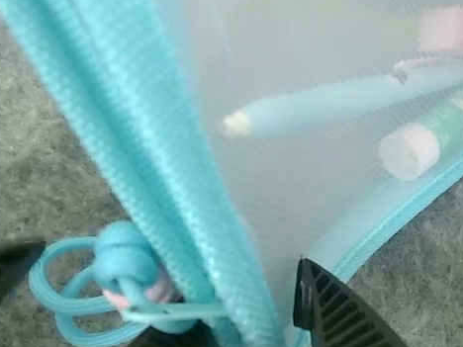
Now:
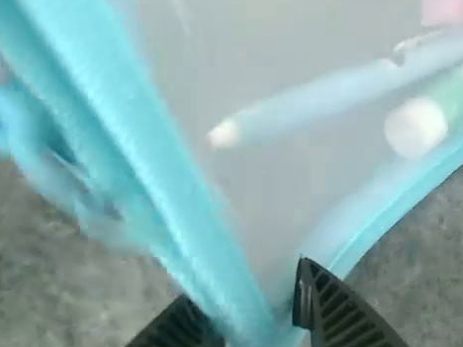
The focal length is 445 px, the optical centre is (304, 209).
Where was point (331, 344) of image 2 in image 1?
on the gripper
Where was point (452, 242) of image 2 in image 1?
[457, 290]
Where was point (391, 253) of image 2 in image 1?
[400, 301]
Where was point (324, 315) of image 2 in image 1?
on the gripper
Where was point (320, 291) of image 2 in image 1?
on the gripper
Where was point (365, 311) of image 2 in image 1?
on the gripper
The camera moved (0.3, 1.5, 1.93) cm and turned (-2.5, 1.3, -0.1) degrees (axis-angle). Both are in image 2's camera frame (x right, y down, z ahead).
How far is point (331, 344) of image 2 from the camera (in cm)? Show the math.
Same point in image 1: it moves with the camera, so can't triangulate
Estimated depth: about 10.0 cm
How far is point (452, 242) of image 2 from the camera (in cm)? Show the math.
Same point in image 1: (457, 290)
Lens distortion: small
Without the rotation = (457, 290) rotated by (2.5, -1.3, 0.1) degrees = (445, 270)
Parallax in y = 270 - 242 = 28 px
Pixels from centre = 270 - 209 = 61 px
Depth = (focal length * move down - pixels from centre * move ahead) / parallax = (445 * 1.5 - 61 * 1.93) / 28 = (667.5 - 117.73) / 28 = 549.77 / 28 = 19.6 cm
